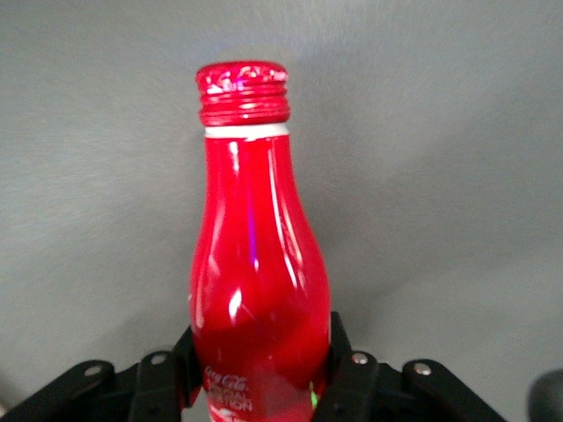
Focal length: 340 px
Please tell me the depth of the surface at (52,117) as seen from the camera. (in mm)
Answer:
Roughly 149 mm.
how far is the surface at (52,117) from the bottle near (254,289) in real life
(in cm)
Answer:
Close to 12.3 cm.
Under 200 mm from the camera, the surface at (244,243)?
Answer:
yes
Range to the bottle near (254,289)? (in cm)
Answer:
10.4 cm.
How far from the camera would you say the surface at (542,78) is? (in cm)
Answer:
About 15.5 cm from the camera.
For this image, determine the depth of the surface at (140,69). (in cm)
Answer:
It's 14.5 cm away.
